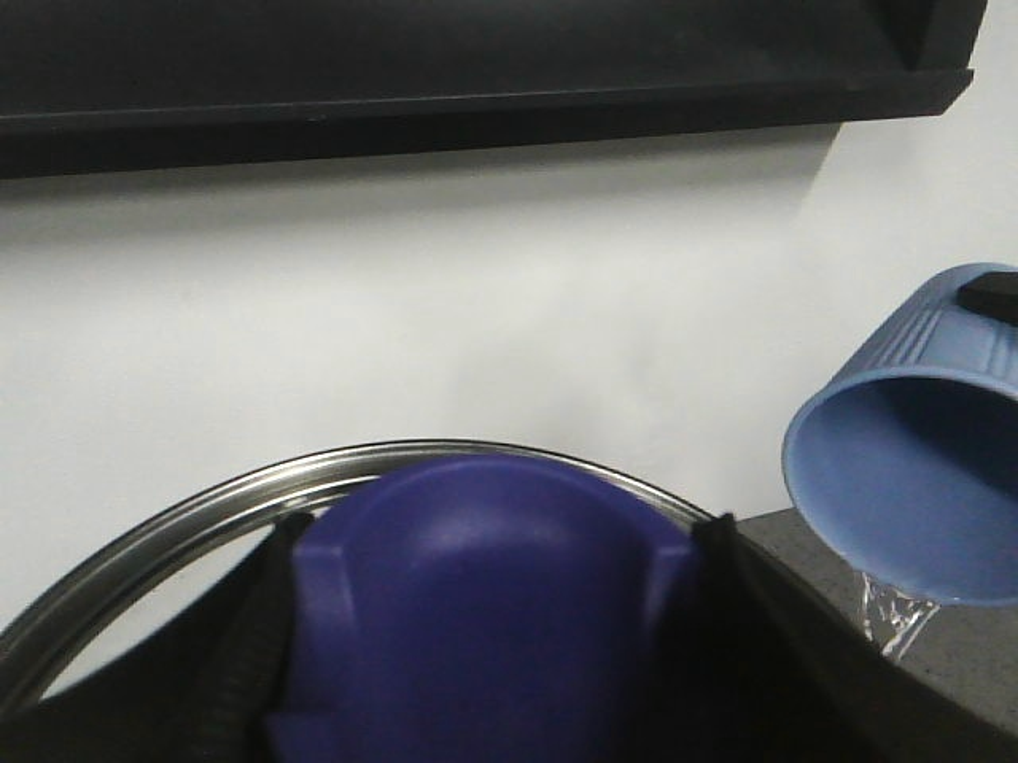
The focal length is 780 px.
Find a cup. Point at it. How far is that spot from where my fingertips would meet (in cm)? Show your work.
Where the fingertips would meet: pixel (507, 572), depth ≈ 11.6 cm
Cup: pixel (902, 452), depth ≈ 26.3 cm
Ahead = object depth - fingertip depth = 26.3 - 11.6 = 14.7 cm
Right of the fingertips ≈ 13.1 cm
Down from the fingertips ≈ 0.1 cm
Distance = √(ahead² + right² + down²) = √(14.7² + 13.1² + 0.1²) = 19.7 cm
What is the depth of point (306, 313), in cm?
39.0
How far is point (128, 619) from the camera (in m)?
0.081
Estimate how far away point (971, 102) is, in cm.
48.3
